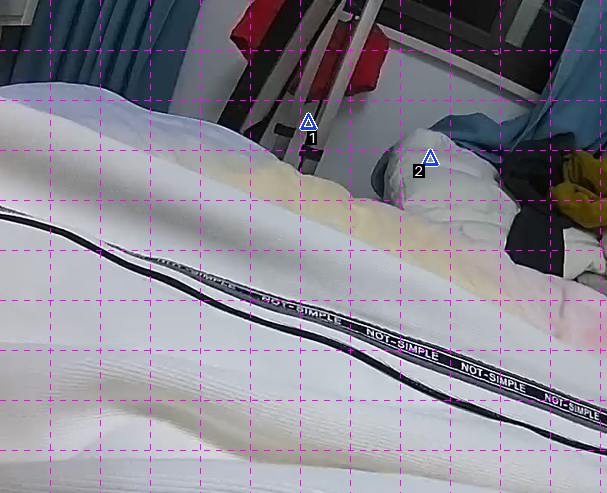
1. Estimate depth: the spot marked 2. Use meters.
I'd estimate 1.25 metres.
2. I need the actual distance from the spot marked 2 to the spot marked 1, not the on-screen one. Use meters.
Looks like 0.33 metres.
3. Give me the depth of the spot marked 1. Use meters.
The spot marked 1 sits about 1.43 metres away.
